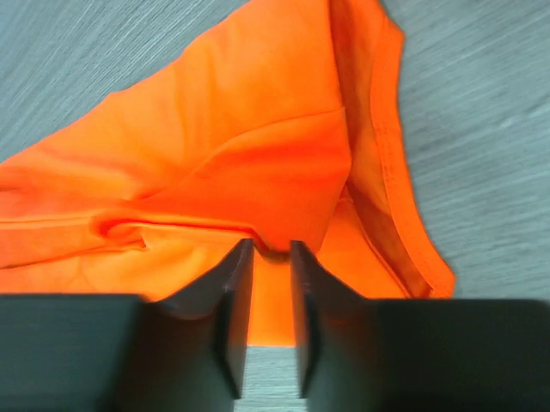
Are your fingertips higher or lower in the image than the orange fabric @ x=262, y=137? lower
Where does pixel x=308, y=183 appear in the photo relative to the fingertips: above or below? above
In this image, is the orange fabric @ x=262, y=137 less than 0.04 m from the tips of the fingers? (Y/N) N
